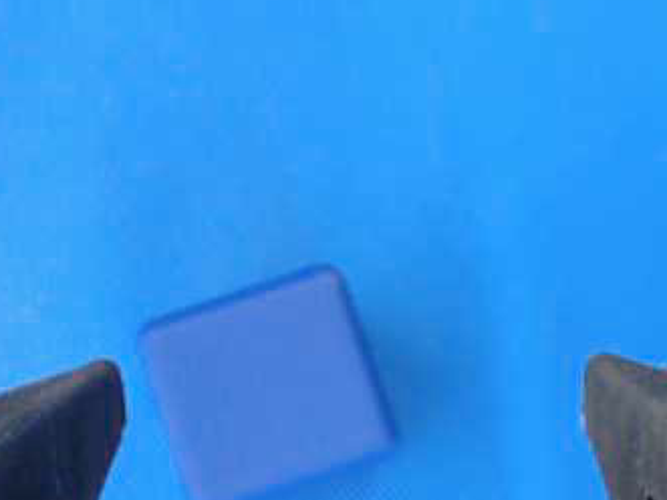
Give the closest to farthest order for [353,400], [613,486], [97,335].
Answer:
[613,486] → [353,400] → [97,335]

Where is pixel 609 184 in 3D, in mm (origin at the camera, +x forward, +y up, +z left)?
(301, 15, -63)

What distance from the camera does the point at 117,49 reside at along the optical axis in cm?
30.3

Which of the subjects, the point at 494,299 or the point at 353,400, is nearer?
the point at 353,400

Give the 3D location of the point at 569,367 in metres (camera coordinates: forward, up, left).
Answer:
(0.292, -0.026, -0.053)

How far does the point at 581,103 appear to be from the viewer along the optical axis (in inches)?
11.97

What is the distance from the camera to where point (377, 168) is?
0.981 ft

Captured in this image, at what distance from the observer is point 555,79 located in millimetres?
305

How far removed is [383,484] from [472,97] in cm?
9.1

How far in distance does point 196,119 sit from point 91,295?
4.6 cm

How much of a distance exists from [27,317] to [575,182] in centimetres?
12.7

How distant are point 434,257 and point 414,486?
52 mm

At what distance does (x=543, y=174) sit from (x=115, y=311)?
0.333ft

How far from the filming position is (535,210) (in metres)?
0.30

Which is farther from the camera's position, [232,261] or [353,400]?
[232,261]

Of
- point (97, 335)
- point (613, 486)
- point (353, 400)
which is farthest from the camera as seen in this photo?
point (97, 335)

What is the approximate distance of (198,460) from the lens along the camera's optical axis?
0.807 ft

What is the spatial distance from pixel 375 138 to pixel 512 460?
3.12 inches

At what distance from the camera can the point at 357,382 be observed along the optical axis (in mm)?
252

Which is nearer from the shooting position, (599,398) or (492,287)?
(599,398)

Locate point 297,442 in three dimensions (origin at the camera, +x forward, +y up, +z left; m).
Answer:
(0.248, -0.037, 0.007)

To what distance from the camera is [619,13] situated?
1.013 ft

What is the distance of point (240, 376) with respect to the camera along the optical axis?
0.25 meters
